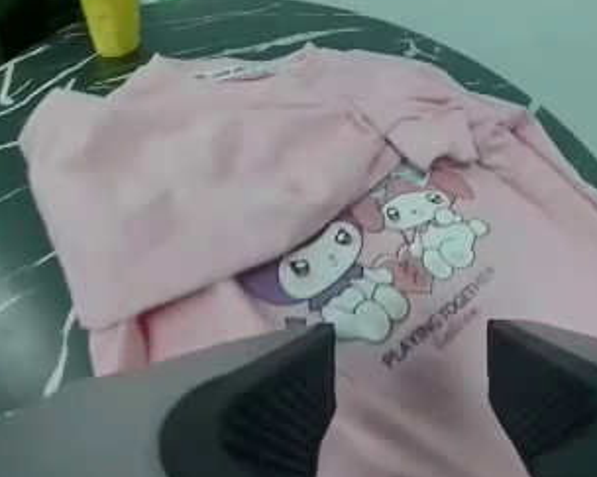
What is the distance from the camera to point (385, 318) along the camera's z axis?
15.9cm

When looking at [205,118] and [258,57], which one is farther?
[258,57]

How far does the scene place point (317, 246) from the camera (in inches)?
7.04

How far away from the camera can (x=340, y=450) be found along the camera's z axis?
0.125 metres

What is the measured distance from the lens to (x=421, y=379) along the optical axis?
0.141m

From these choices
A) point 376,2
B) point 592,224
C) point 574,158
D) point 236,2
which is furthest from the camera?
point 376,2

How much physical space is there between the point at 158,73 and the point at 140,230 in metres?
0.160

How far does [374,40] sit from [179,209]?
15.60 inches

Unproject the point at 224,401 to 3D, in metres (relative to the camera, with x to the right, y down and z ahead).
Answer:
(-0.016, 0.033, 0.061)

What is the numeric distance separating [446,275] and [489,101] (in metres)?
0.199

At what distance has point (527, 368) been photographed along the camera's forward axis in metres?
0.060

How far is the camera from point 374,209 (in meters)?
0.195

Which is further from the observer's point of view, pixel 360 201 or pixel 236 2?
pixel 236 2

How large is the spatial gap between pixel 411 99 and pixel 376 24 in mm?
313

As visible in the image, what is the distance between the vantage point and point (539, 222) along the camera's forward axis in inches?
7.42

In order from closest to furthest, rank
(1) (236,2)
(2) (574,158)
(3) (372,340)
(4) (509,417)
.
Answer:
1. (4) (509,417)
2. (3) (372,340)
3. (2) (574,158)
4. (1) (236,2)

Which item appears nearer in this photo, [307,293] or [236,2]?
[307,293]

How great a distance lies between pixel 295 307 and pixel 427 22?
80.2 centimetres

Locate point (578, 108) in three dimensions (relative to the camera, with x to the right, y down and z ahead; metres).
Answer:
(0.737, -0.336, 0.507)

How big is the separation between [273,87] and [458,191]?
0.607ft

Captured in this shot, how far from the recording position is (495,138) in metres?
0.209

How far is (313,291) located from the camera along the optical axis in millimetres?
167

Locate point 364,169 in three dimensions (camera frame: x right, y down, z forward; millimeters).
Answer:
(44, -47, 197)
